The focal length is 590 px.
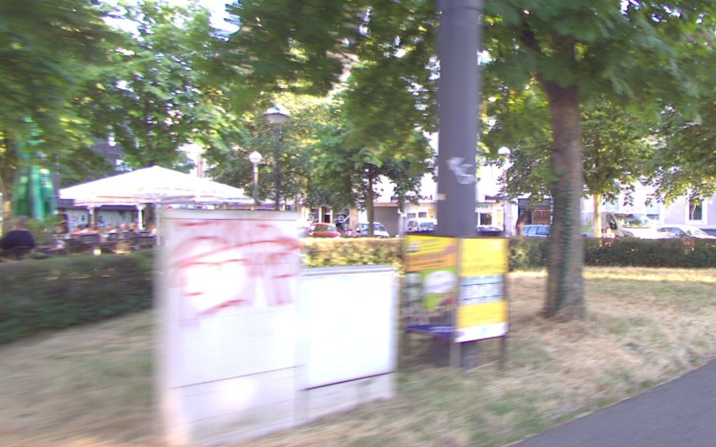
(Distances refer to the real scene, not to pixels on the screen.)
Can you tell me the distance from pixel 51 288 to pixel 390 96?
5.07 meters

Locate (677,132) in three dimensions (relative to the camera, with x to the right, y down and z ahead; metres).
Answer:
(7.22, -1.99, 12.62)

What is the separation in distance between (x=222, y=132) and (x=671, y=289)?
1923 cm

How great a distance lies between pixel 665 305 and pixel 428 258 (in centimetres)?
559

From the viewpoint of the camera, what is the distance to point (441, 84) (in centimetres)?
529

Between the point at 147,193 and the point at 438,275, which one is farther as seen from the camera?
the point at 147,193

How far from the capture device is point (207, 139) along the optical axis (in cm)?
2344

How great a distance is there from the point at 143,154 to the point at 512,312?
20.2 m

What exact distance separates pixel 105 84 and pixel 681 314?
25021 millimetres

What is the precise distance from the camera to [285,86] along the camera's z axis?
6.88 m

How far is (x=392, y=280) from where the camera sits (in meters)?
4.43

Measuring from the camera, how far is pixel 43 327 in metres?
7.04

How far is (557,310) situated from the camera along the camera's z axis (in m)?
6.88

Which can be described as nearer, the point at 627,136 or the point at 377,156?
the point at 377,156

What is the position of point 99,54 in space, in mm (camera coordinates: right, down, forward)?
(-1943, -1241, 4684)

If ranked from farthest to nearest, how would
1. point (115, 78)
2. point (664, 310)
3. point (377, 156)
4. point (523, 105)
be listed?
point (115, 78) → point (523, 105) → point (377, 156) → point (664, 310)

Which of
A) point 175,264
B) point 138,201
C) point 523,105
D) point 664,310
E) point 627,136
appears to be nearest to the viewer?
point 175,264

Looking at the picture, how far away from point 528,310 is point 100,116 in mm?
23361

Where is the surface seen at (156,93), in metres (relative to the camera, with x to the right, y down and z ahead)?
(-7.04, -4.44, 21.57)

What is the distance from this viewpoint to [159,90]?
21.9 metres

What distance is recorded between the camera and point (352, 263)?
4323mm

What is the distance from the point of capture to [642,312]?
24.8ft

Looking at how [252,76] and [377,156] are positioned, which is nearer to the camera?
[252,76]
